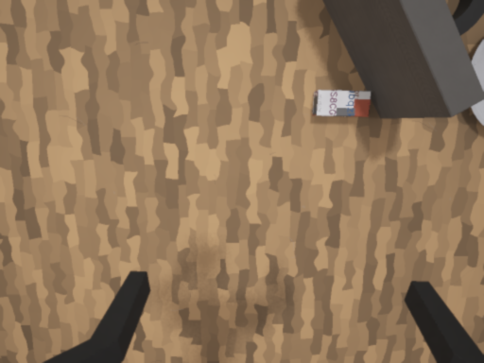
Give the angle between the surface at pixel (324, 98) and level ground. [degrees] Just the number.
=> 0
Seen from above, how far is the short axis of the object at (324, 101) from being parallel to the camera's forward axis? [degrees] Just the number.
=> 1
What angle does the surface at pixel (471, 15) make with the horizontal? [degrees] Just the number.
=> 0
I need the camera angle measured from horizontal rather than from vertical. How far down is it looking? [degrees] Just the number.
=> 79
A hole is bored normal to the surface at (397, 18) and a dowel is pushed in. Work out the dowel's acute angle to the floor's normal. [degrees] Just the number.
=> 90
